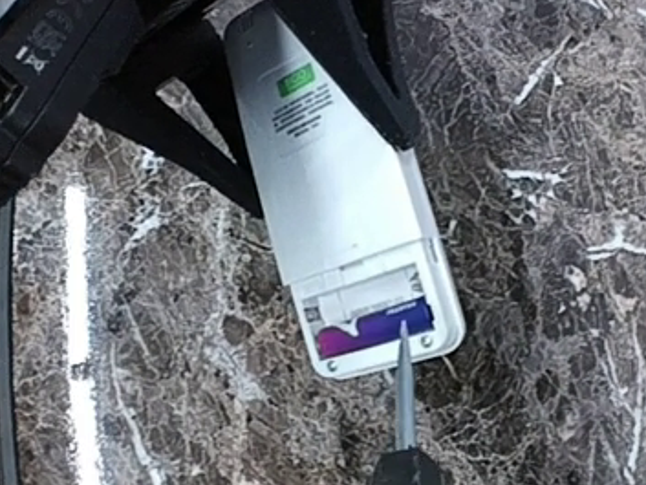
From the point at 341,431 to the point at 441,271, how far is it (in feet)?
0.519

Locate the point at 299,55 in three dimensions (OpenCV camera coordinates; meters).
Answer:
(-0.009, -0.063, 0.208)

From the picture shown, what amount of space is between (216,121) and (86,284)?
15.4cm

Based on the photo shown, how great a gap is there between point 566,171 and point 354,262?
0.240 meters

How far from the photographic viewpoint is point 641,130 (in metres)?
0.396

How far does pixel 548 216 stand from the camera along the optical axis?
36.7 cm

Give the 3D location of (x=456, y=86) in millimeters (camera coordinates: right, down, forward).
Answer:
(86, -102, 395)

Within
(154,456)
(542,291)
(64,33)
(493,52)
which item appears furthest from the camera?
(493,52)

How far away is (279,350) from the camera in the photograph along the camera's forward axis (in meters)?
0.329

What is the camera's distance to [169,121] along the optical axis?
20.0 centimetres

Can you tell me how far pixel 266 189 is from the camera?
0.214 metres

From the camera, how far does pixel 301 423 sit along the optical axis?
1.038 feet

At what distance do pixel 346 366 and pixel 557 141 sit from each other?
10.10 inches

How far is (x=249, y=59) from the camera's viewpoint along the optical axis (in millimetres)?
218

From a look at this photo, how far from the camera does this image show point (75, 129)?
1.199 ft

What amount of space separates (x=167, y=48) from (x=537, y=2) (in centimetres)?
32.6

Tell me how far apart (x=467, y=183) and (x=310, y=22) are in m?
0.232

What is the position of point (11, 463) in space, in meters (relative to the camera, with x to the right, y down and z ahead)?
(-0.170, 0.116, 0.297)

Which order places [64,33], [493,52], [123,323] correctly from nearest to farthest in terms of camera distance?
[64,33]
[123,323]
[493,52]

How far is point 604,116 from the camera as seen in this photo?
39.8 centimetres

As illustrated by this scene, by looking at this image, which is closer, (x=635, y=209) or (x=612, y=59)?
(x=635, y=209)

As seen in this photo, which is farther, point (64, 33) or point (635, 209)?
point (635, 209)
